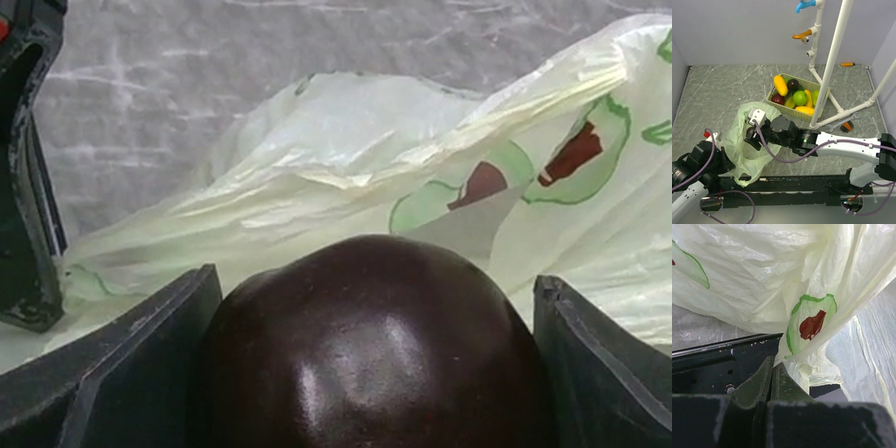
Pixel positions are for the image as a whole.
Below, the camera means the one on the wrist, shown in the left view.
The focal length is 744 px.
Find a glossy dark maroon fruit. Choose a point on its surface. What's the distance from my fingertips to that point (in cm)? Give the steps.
Where the fingertips would meet: pixel (376, 292), depth ~ 14.9 cm
Glossy dark maroon fruit: pixel (376, 443), depth ~ 10.6 cm
Forward = object depth - fingertip depth = 10.6 - 14.9 = -4.3 cm
Right of the fingertips ~ 0.2 cm
Down from the fingertips ~ 1.6 cm
Straight-line distance = sqrt(forward**2 + right**2 + down**2) = sqrt((-4.3)**2 + 0.2**2 + 1.6**2) = 4.6 cm
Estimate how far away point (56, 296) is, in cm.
25.1
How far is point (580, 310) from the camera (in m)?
0.121
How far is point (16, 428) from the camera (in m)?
0.073
